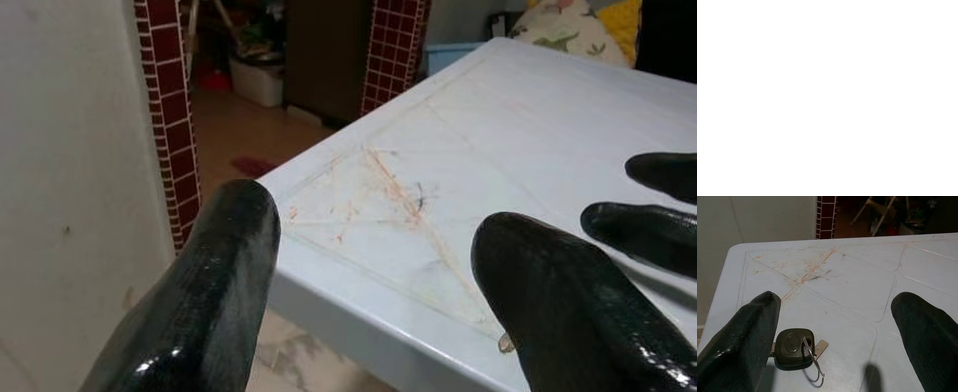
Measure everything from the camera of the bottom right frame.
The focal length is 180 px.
**What's the extra depth of the spot at 874,288 beyond the spot at 804,372? Report lengths in centimeters. Answer in a sentence.**
Seen from the camera, the spot at 874,288 lies further off than the spot at 804,372 by about 8.9 centimetres.

**what is distance of the key near 796,348 to the camera
Report lengths in centimeters. Answer in a sentence.**
From the lens, the key near 796,348 is about 14.3 centimetres away.

**please estimate depth for the spot at 808,372
Report lengths in centimeters. Answer in a sentence.**
The picture puts the spot at 808,372 at a depth of 14.0 centimetres.

**From where this photo was taken, how far away is the spot at 761,355? Report lengths in centimeters. Answer in a sentence.**
From the viewpoint of this photo, the spot at 761,355 is 7.3 centimetres away.

**Compute the depth of the spot at 795,324 in camera coordinates. Report lengths in centimeters. Answer in a sentence.**
The picture puts the spot at 795,324 at a depth of 17.5 centimetres.

**Which is nearer in depth, the spot at 720,285 or the spot at 767,337? Answer in a sentence.**
Between the spot at 720,285 and the spot at 767,337, the one closer to the camera is the spot at 767,337.

